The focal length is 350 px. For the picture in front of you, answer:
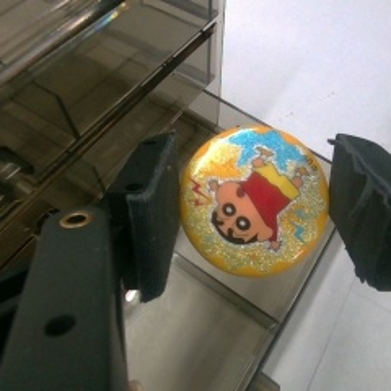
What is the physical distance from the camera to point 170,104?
0.152 metres

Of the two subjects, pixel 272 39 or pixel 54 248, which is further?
pixel 272 39

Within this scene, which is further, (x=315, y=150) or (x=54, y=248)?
(x=315, y=150)

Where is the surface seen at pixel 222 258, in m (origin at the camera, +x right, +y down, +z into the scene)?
(0.007, 0.017, 0.093)

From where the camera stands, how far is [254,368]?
14.3cm

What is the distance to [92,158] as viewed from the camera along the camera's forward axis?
0.123 metres

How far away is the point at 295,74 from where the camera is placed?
0.758 feet

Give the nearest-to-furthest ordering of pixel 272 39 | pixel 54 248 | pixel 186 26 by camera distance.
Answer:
pixel 54 248 → pixel 186 26 → pixel 272 39

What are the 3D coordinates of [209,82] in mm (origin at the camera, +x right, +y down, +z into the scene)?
(7, -55, 171)

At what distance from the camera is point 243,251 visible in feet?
0.302

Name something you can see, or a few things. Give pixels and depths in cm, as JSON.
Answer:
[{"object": "round badge", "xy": [256, 199], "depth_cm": 9.2}, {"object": "pulled-out drawer", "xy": [212, 334], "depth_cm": 15.0}]

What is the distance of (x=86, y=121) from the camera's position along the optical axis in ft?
0.370

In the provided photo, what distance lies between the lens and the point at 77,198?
0.414 feet

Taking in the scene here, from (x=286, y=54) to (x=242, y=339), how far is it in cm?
18.9

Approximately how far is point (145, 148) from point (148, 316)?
8.3cm

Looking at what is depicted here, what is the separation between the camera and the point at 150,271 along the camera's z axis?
3.36 inches

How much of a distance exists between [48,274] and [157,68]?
91mm

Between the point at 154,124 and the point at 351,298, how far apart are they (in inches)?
4.65
